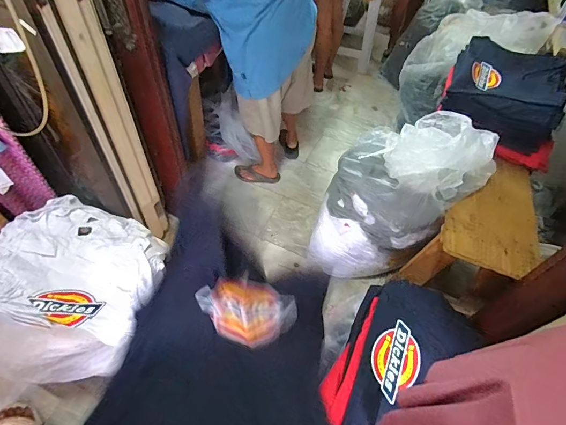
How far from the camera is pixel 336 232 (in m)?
1.31

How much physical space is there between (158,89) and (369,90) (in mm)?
1750

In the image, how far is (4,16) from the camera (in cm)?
71.6

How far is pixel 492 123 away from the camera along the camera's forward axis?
1.24 m

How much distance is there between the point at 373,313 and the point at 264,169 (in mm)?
888

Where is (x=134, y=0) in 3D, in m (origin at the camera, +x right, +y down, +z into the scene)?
(-0.397, -0.566, 0.870)

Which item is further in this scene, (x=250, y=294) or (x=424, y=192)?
(x=424, y=192)

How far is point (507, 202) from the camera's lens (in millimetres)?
1127

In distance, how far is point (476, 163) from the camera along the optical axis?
3.266 ft

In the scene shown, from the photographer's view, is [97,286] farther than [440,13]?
No

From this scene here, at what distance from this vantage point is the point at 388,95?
234.6 cm

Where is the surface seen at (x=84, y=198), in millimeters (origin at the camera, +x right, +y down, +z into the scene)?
(-729, -52, 1198)

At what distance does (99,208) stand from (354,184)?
3.180 feet

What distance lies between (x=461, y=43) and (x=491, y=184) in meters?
0.95

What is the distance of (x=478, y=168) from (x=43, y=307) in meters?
1.40

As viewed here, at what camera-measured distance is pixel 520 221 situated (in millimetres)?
1094

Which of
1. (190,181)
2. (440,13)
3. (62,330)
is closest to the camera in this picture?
(62,330)

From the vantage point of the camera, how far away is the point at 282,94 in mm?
1395

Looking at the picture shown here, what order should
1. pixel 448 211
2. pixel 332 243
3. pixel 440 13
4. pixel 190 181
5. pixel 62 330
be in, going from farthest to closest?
pixel 440 13 > pixel 190 181 > pixel 332 243 > pixel 448 211 > pixel 62 330

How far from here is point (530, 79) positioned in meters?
1.27

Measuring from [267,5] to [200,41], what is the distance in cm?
25.8

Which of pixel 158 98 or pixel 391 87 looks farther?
pixel 391 87

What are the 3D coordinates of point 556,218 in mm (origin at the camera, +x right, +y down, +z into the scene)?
(1355, 31, 1615)
